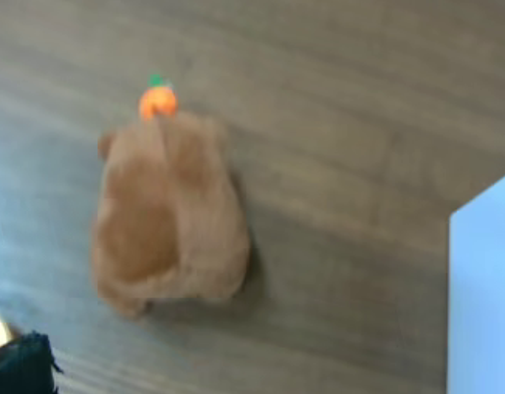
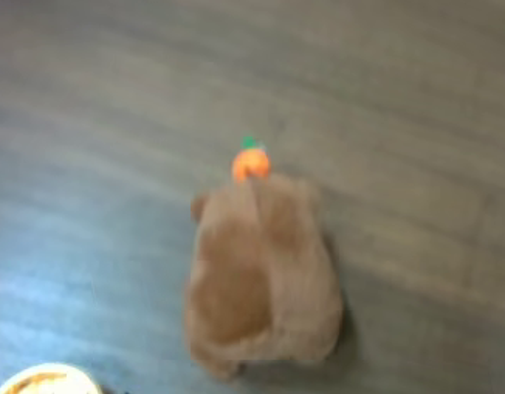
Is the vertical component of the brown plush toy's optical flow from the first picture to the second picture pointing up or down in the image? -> down
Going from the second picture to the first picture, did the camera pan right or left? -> right
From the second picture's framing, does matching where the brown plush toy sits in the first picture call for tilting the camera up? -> no
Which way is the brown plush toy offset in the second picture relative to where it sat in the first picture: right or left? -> right
